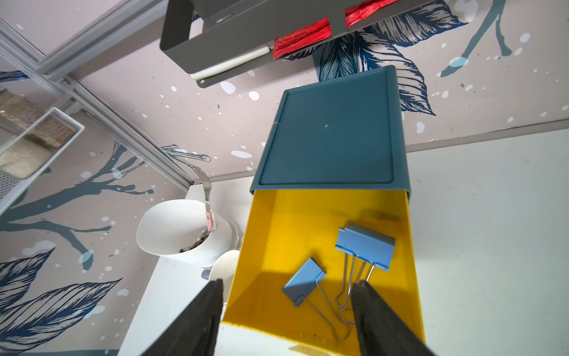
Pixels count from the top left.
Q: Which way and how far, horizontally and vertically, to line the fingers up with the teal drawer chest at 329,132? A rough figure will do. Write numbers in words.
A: right by six centimetres, up by two centimetres
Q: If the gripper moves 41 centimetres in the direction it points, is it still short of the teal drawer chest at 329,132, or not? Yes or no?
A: no
